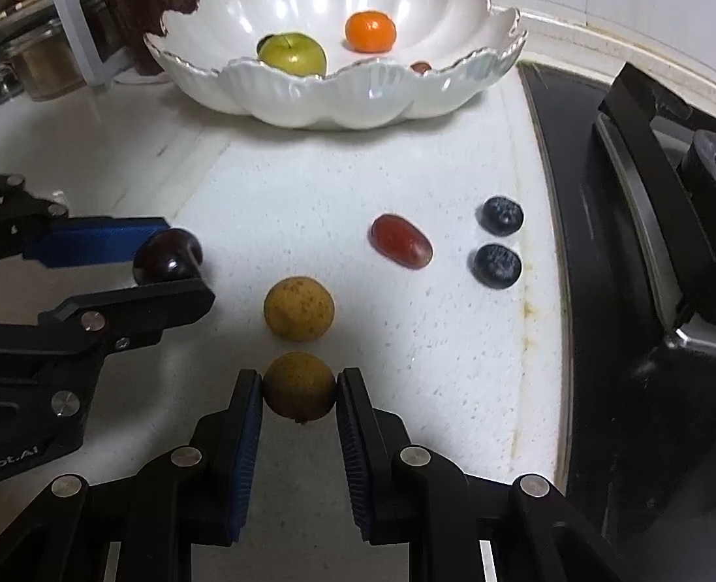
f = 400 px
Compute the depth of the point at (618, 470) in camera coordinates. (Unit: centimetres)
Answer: 12.2 cm
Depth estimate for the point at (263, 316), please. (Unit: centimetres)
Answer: 16.8 cm
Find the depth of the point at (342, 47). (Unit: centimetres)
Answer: 31.4 cm
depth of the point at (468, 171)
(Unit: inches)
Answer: 8.9 in
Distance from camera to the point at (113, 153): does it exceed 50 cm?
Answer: No
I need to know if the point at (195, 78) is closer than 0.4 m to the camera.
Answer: Yes
